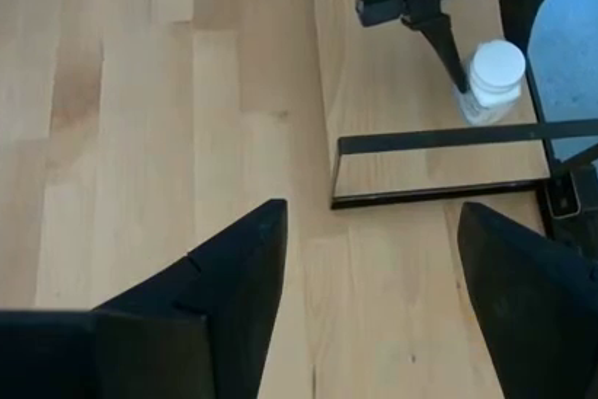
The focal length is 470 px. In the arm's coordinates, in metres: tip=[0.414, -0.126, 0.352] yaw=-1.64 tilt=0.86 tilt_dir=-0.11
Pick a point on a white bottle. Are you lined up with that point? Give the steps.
White bottle: pixel (498, 58)
Going straight down, the gripper lands at: (327, 354)
Offset right in the image ~ 0.129 m
Offset up in the image ~ 0.201 m
Image right, in the arm's axes = (cos(yaw), sin(yaw)) = (cos(-1.64), sin(-1.64)) = (-0.069, -0.998)
Image up, in the arm's axes = (-sin(yaw), cos(yaw)) = (0.998, -0.069)
Move = offset right * image right + offset up * image up = 0.129 * (-0.069, -0.998) + 0.201 * (0.998, -0.069) = (0.192, -0.143) m
Goal = tip + move = (0.414, -0.126) + (0.192, -0.143) = (0.606, -0.269) m
Distance to move = sqrt(0.192**2 + (-0.143)**2) = 0.239 m
Lined up (within 0.02 m)? 0.239 >= 0.02, so no
